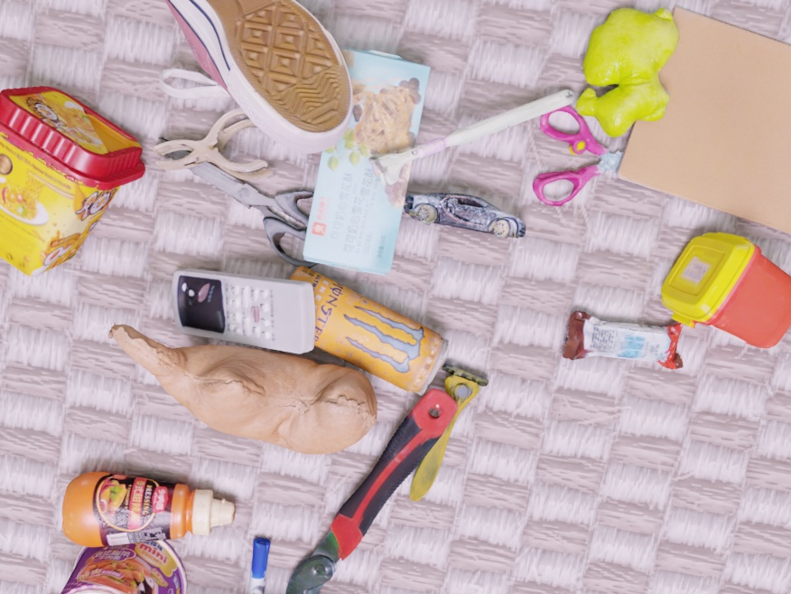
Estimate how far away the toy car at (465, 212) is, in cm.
69.9
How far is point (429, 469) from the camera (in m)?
0.730
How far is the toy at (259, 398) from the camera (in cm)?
68.6
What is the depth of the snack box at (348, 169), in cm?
68.6
